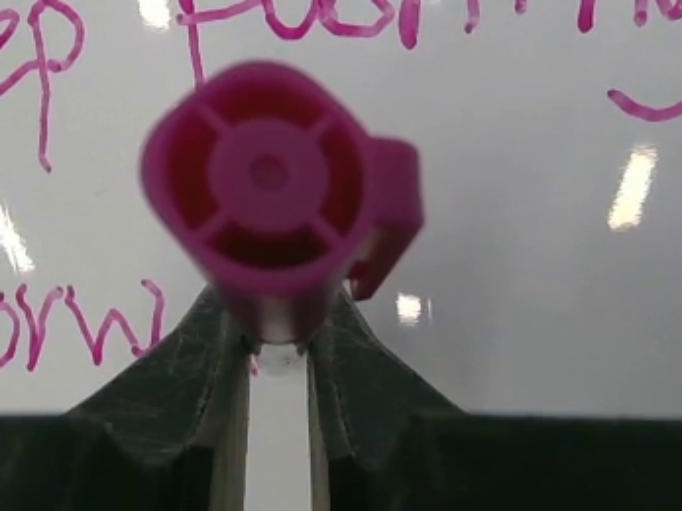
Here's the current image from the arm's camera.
Relative to the camera, the magenta marker at (274, 189) sits at a depth of 5.5 centimetres.
In the depth comparison of point (667, 59) and point (230, 439), the closer one is point (230, 439).
In the depth comparison of point (559, 109) and point (301, 401), the closer one is point (559, 109).
